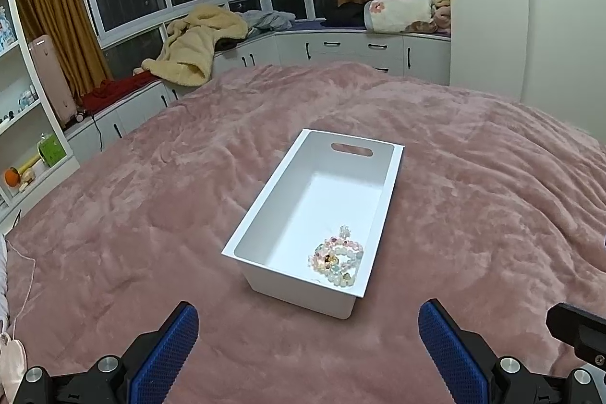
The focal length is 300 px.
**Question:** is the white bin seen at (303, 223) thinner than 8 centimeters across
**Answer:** nope

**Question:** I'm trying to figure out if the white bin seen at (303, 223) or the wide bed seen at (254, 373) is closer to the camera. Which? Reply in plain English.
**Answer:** Pretty sure it's the wide bed.

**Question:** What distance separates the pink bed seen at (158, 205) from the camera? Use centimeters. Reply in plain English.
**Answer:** Roughly 57.4 centimeters.

